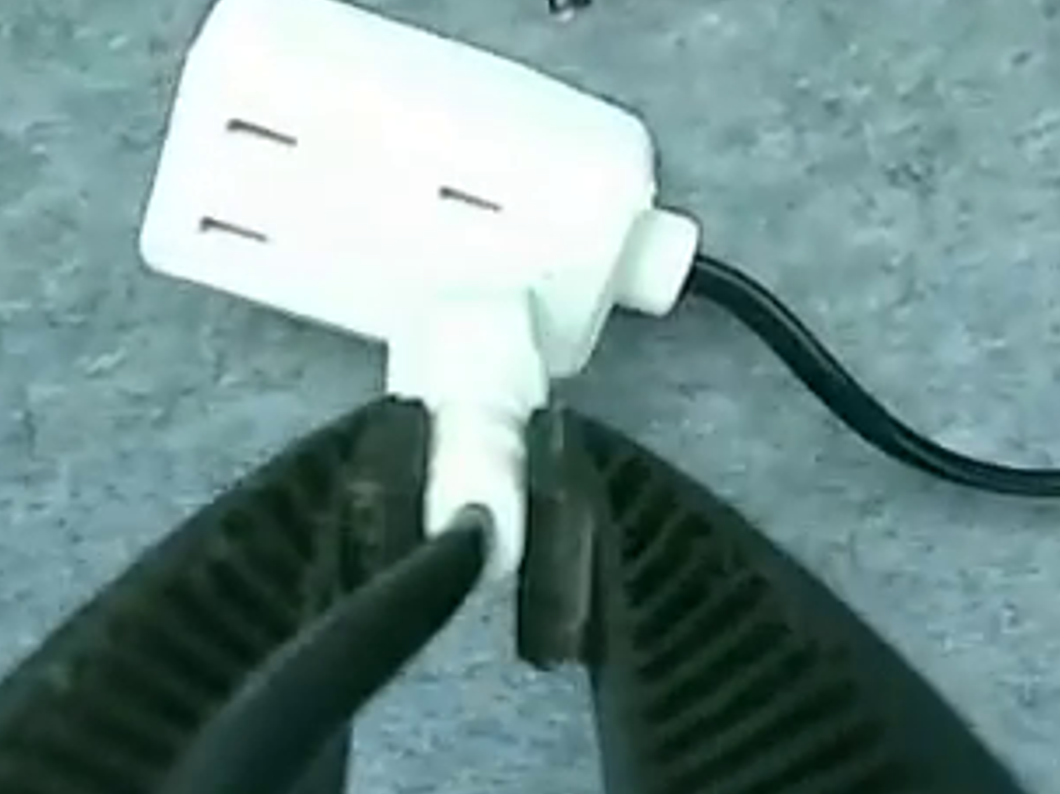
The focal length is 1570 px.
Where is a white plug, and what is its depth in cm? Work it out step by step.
Position in the image: (383, 183)
Edges: (175, 101), (590, 356)
Span in pixels = √((590 − 175)² + (356 − 101)²) = 487 px
Physical span ≈ 4.9 cm
Depth = focal length × physical span ÷ span in pixels = 1570 × 4.9 ÷ 487 = 15.8 cm
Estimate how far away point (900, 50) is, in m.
0.172
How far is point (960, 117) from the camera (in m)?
0.175
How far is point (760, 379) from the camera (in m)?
0.188
